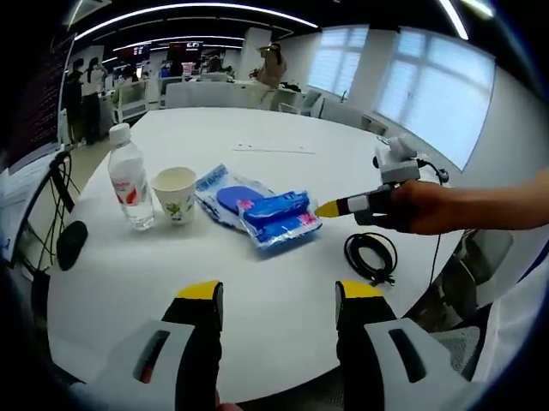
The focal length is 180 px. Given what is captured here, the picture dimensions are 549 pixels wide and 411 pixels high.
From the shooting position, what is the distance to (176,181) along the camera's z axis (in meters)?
0.26

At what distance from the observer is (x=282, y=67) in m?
2.40

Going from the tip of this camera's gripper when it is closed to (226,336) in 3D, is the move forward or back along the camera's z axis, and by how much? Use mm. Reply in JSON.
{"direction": "forward", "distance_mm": 45}

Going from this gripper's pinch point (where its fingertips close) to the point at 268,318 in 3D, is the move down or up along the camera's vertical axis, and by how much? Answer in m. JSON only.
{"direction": "down", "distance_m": 0.096}

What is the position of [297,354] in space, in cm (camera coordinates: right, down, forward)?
(2.2, 18.7, 16.7)

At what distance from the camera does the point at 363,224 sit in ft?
0.95

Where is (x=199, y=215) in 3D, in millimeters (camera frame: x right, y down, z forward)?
(-145, 19, 305)

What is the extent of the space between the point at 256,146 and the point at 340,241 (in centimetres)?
40.0

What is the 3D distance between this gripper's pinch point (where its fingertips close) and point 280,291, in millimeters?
132

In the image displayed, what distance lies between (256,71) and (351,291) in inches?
154.56

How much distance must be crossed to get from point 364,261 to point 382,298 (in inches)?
10.02

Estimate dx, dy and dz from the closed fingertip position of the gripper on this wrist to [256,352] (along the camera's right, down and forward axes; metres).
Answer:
(-0.025, 0.126, 0.037)

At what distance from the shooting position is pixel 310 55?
3.38 meters

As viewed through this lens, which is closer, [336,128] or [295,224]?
[295,224]

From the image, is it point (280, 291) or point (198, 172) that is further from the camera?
point (198, 172)

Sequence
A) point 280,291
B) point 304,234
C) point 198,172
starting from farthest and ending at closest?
point 198,172
point 304,234
point 280,291

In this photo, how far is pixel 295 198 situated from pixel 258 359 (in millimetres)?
265

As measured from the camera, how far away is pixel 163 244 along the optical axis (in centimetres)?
24.1

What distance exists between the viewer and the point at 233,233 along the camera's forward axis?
294 mm

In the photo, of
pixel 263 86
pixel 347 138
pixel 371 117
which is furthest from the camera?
pixel 263 86

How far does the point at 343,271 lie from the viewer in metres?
0.28

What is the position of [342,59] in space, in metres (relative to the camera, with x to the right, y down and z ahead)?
(1.272, -2.934, 2.624)

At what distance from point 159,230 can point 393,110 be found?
2.98m

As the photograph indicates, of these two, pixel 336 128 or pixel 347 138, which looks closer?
pixel 347 138

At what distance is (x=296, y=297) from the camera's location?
0.23 metres

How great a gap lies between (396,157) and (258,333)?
30.6cm

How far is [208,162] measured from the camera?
1.454 feet
